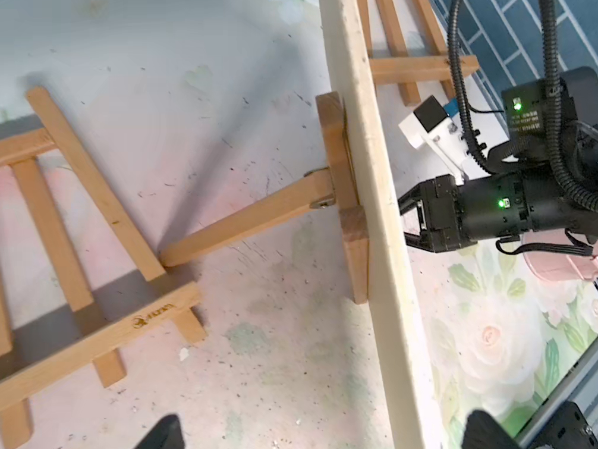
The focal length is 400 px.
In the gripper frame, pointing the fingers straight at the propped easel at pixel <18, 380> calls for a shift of 24.5 cm left and 18.2 cm down.
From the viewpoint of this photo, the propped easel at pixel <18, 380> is 32.0 cm away.
